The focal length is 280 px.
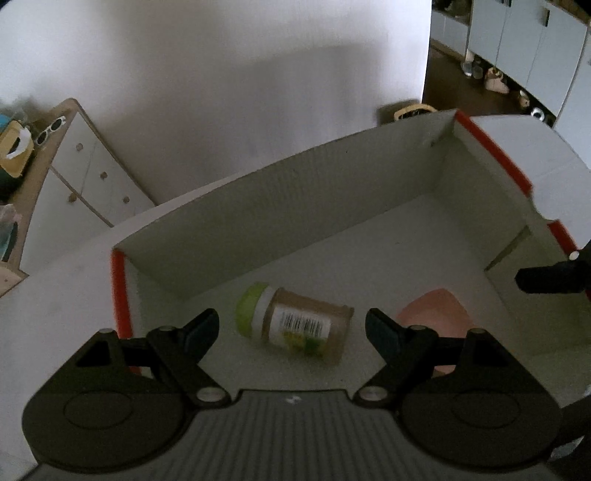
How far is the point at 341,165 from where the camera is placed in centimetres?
17.8

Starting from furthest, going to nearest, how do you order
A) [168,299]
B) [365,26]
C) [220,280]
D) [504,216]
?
[365,26] → [220,280] → [168,299] → [504,216]

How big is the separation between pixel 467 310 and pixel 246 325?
185 mm

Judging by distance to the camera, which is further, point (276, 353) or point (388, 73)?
point (388, 73)

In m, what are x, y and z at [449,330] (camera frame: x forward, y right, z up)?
(0.172, 0.115, -0.062)

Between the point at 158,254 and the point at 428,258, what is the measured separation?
0.724ft

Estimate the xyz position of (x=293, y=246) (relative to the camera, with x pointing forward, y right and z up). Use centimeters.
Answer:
(23.6, 0.1, -0.2)

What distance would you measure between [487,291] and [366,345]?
4.87 inches

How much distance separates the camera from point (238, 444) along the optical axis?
4.2cm

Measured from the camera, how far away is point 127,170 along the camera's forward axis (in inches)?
34.59

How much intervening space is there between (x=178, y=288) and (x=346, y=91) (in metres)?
0.98

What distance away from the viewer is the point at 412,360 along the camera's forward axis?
0.233 feet

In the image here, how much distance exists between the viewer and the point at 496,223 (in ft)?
0.58

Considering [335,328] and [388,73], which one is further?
[388,73]

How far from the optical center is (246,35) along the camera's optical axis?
0.64 metres

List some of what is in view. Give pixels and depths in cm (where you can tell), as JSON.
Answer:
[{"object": "open white box", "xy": [332, 207], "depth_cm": 21.0}, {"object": "white table", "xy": [55, 296]}, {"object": "white drawer cabinet", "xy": [85, 177], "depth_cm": 58.5}]

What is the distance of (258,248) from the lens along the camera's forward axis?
21.5cm

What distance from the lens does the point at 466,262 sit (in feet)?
0.72
